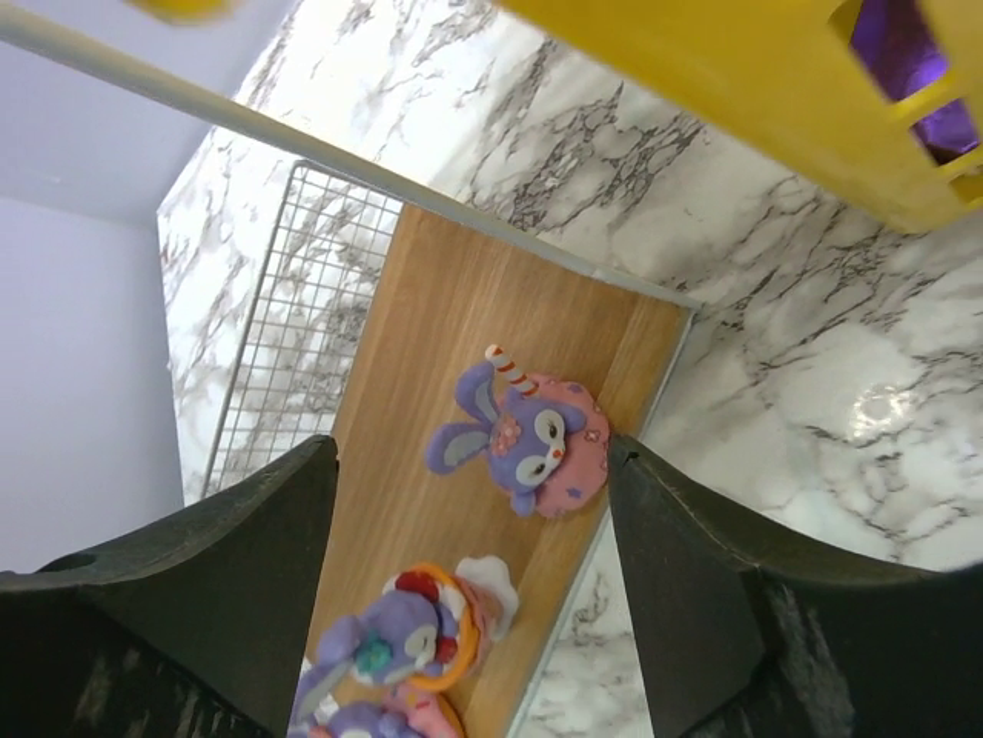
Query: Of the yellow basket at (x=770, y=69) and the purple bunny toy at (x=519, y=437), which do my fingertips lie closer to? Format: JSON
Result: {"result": "purple bunny toy"}
